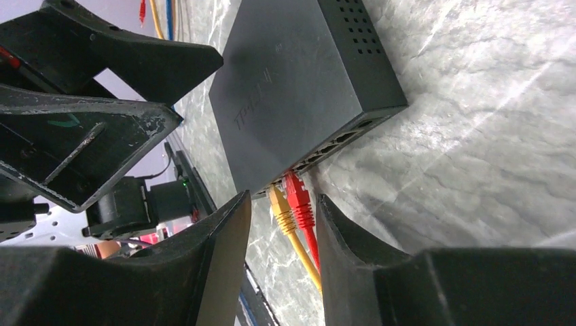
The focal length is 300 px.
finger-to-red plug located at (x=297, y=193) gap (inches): 1.0
